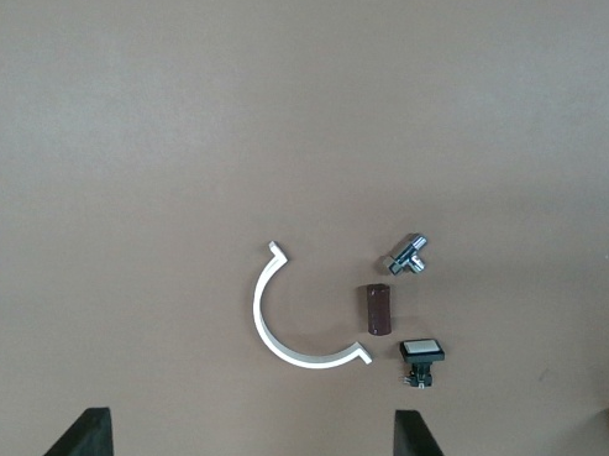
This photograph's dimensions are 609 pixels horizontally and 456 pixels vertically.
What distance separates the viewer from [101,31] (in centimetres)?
55.6

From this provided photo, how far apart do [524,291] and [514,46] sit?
30.3 cm

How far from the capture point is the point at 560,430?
2.196 feet

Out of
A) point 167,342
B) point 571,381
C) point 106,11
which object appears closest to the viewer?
point 106,11

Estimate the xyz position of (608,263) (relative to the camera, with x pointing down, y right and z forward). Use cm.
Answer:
(4.7, 39.5, 63.5)

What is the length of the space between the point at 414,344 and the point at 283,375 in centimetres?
17.8

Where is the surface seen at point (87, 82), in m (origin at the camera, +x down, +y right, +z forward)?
(-0.172, -0.257, 0.563)

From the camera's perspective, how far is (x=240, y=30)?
565mm

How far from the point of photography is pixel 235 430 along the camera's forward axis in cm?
64.1

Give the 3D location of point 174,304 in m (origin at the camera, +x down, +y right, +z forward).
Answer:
(0.099, -0.168, 0.609)

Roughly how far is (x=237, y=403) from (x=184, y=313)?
145mm

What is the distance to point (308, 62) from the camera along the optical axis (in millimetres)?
574

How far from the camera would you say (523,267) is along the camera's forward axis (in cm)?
62.8

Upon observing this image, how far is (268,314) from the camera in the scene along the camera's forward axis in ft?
2.028

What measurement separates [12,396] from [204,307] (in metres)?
0.294

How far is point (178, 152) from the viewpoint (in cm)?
58.1

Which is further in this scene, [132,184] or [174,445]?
[174,445]

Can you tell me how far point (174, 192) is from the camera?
58.8 centimetres

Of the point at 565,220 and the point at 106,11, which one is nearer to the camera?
the point at 106,11

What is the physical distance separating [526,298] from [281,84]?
1.370ft

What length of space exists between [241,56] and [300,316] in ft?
1.078

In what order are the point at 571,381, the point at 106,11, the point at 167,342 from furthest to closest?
the point at 571,381, the point at 167,342, the point at 106,11

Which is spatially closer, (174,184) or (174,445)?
(174,184)
